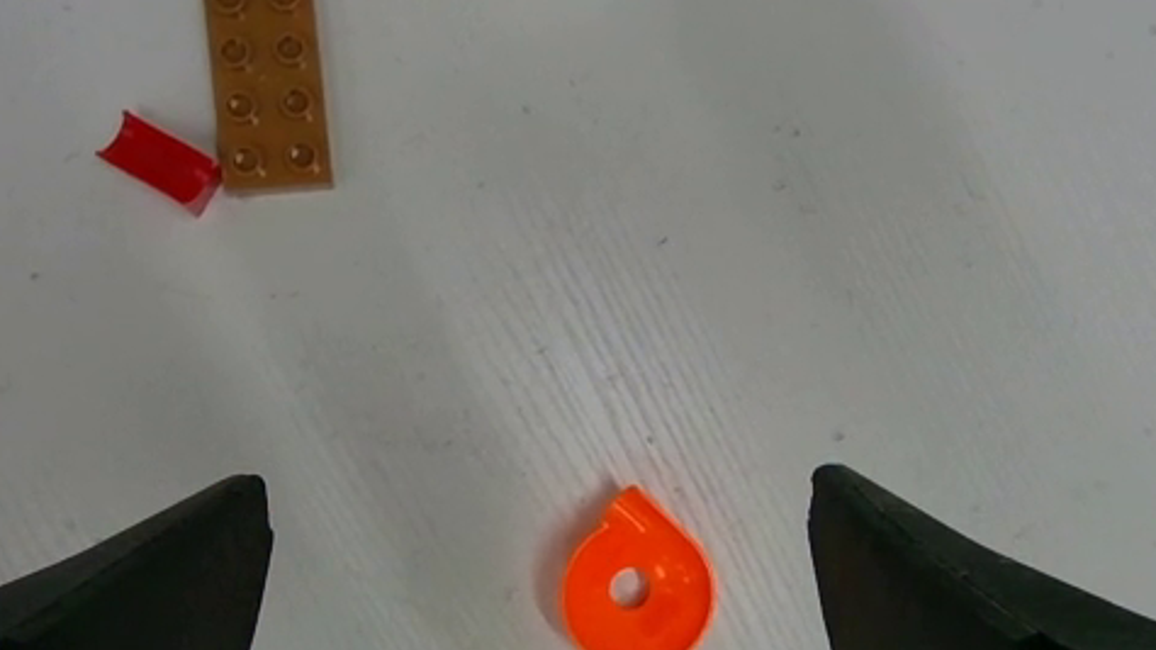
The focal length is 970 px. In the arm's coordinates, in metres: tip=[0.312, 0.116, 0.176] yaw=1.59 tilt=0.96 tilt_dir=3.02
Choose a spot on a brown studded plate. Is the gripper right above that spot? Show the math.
Brown studded plate: at (266, 71)
Going straight down, the gripper lands at: (462, 467)
Offset right in the picture ~ -0.058 m
Offset up in the picture ~ 0.117 m
Picture right, in the arm's axes = (cos(yaw), sin(yaw)) = (cos(1.59), sin(1.59)) = (-0.019, 1.000)
Picture up, in the arm's axes = (-sin(yaw), cos(yaw)) = (-1.000, -0.019)
Move = offset right * picture right + offset up * picture up = -0.058 * (-0.019, 1.000) + 0.117 * (-1.000, -0.019) = (-0.116, -0.060) m
New position = tip + move = (0.312, 0.116) + (-0.116, -0.060) = (0.196, 0.056) m
Length of the move = sqrt((-0.116)**2 + (-0.060)**2) = 0.131 m
Lined up (within 0.02 m)? 0.131 >= 0.02, so no
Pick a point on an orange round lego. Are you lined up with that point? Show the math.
Orange round lego: at (641, 580)
Going straight down, the gripper lands at: (462, 467)
Offset right in the picture ~ 0.053 m
Offset up in the picture ~ -0.036 m
Picture right, in the arm's axes = (cos(yaw), sin(yaw)) = (cos(1.59), sin(1.59)) = (-0.019, 1.000)
Picture up, in the arm's axes = (-sin(yaw), cos(yaw)) = (-1.000, -0.019)
Move = offset right * picture right + offset up * picture up = 0.053 * (-0.019, 1.000) + (-0.036) * (-1.000, -0.019) = (0.035, 0.054) m
New position = tip + move = (0.312, 0.116) + (0.035, 0.054) = (0.347, 0.170) m
Length of the move = sqrt(0.035**2 + 0.054**2) = 0.064 m
Lined up (within 0.02 m)? 0.064 >= 0.02, so no
